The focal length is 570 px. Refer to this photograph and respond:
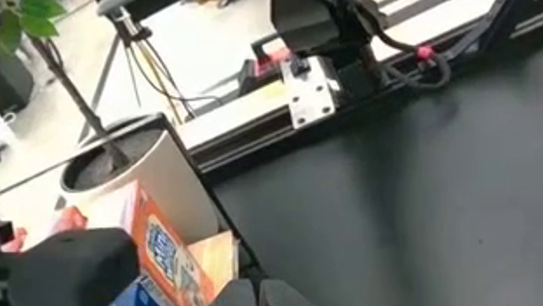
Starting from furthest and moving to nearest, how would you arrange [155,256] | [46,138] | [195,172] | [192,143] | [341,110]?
[46,138]
[192,143]
[341,110]
[195,172]
[155,256]

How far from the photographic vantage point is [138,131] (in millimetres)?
555

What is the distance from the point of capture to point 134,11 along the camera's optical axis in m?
1.059

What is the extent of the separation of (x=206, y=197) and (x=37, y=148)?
3.270 m

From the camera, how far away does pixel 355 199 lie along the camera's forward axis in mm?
548

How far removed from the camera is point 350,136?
2.071 ft

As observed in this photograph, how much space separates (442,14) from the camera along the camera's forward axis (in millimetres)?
736

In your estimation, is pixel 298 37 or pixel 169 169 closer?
pixel 169 169

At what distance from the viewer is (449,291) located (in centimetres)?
42.6

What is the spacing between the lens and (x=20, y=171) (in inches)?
131.15

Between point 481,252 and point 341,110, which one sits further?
point 341,110

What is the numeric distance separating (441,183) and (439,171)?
0.052 ft

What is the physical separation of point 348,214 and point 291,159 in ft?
0.428

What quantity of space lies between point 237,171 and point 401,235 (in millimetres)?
244

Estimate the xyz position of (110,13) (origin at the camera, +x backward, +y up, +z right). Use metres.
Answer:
(-1.062, 0.263, -0.306)

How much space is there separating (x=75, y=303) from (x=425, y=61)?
0.503 m

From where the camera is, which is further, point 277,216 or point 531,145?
point 277,216

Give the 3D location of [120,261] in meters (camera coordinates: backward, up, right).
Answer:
(-0.246, -0.049, -0.068)

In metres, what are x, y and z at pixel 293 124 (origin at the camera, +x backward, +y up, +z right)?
(-0.666, 0.032, 0.023)

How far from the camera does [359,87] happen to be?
64.7 centimetres

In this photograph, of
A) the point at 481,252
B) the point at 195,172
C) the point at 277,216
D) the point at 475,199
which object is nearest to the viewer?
the point at 481,252

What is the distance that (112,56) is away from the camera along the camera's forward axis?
3.727 meters

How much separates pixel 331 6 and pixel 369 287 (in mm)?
274
